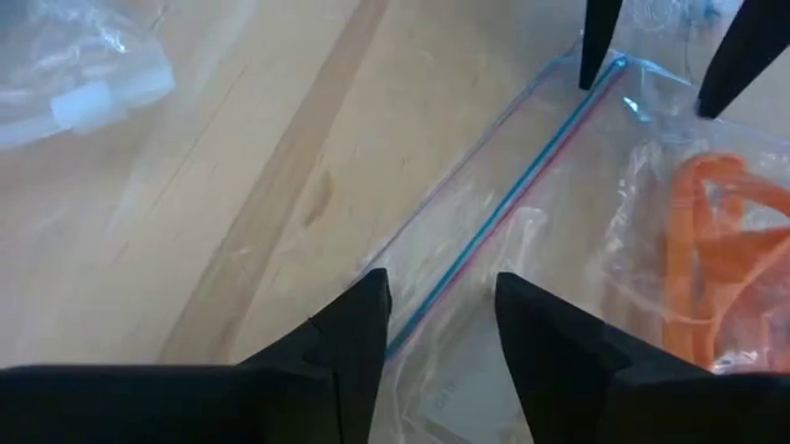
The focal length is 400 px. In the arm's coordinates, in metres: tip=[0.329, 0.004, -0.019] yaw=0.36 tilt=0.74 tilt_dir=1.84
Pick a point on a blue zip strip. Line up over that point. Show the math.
Blue zip strip: pixel (619, 62)
Spot straight below the gripper: (435, 295)
Gap right in the image ≈ 0.065 m
Gap up in the image ≈ 0.078 m
Image right, in the arm's axes = (cos(yaw), sin(yaw)) = (cos(0.36), sin(0.36)) = (0.936, 0.352)
Image up, in the arm's axes = (-sin(yaw), cos(yaw)) = (-0.352, 0.936)
Move = gap right · image right + gap up · image up = 0.065 · (0.936, 0.352) + 0.078 · (-0.352, 0.936) = (0.033, 0.096) m
New position = tip + move = (0.329, 0.004) + (0.033, 0.096) = (0.362, 0.100) m
Length of the move = √(0.033² + 0.096²) = 0.102 m
Lined up to begin with (within 0.02 m)? 0.102 ≥ 0.02, so no
